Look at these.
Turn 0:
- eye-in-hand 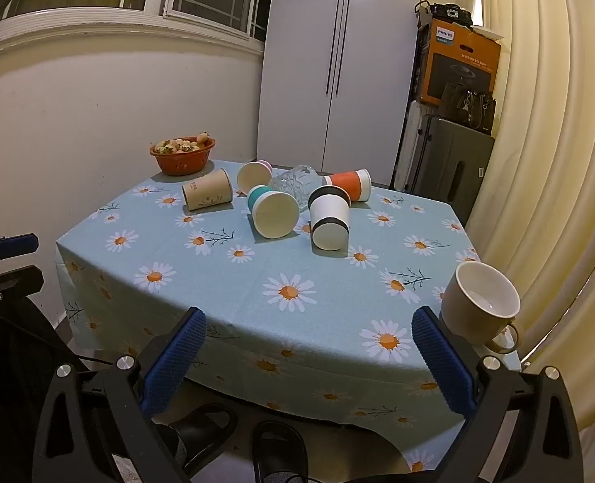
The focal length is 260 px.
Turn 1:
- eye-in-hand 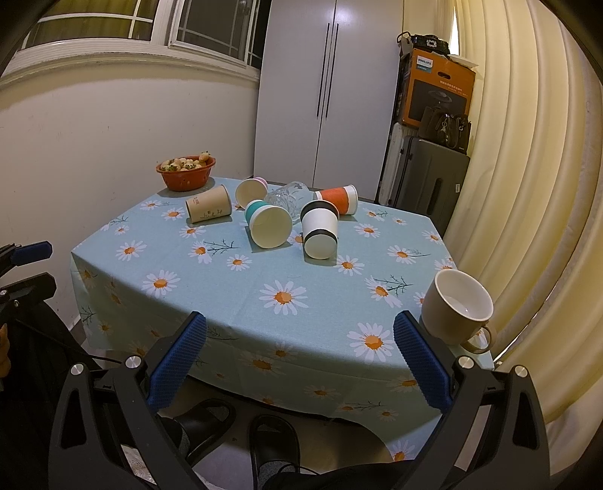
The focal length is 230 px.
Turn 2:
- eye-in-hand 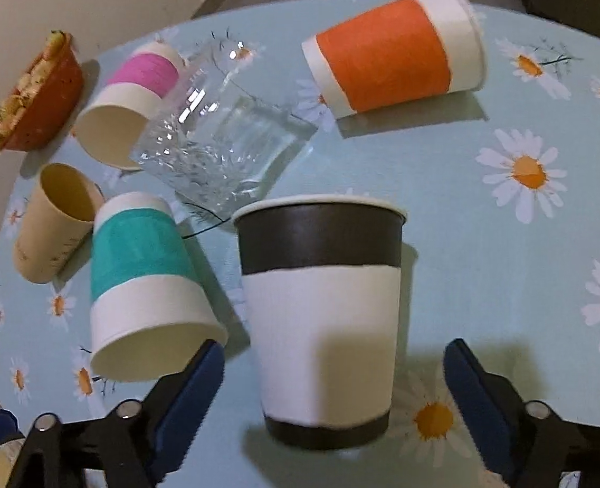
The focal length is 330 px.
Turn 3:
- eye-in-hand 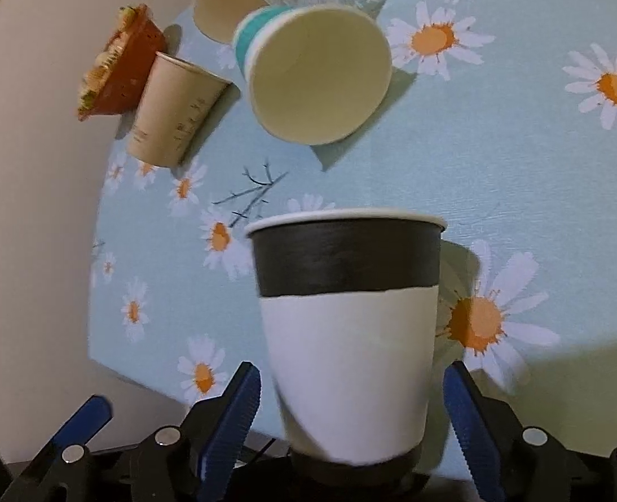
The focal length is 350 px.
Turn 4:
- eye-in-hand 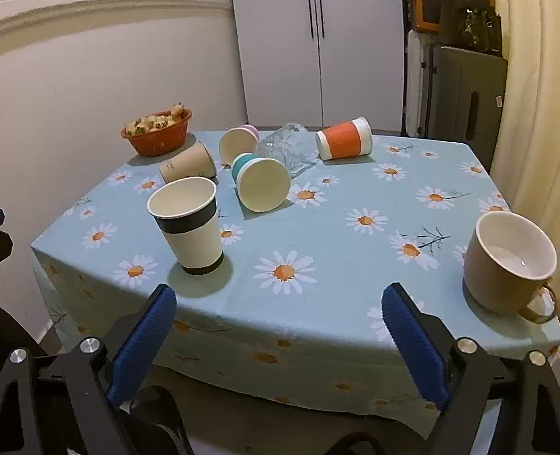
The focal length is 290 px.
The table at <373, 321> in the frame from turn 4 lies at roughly 24.3 centimetres from the camera.
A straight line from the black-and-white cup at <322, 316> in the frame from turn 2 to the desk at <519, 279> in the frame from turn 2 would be 11.2 centimetres long.
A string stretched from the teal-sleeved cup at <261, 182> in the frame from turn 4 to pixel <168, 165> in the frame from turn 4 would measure 17.7 centimetres.
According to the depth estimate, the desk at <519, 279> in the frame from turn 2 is 13.9 centimetres from the camera.
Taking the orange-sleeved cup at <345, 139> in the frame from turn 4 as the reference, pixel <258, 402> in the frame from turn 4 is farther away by 7.9 centimetres.
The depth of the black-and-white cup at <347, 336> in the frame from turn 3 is 9.3 centimetres.
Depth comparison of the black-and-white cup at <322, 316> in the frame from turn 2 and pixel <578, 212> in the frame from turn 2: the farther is pixel <578, 212> in the frame from turn 2.
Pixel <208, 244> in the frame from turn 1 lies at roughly 39.2 centimetres from the camera.
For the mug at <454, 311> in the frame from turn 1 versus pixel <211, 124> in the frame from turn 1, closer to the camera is the mug at <454, 311> in the frame from turn 1.
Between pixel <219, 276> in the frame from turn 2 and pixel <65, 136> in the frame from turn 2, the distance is 31.0 centimetres.
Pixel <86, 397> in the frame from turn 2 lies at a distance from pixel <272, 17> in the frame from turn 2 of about 36.4 centimetres.
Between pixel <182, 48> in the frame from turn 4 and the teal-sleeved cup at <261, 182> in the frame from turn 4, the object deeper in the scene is pixel <182, 48> in the frame from turn 4.
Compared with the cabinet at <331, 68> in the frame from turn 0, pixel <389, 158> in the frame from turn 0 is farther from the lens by 22.7 centimetres.
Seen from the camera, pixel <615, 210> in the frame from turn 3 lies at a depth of 9.7 centimetres.
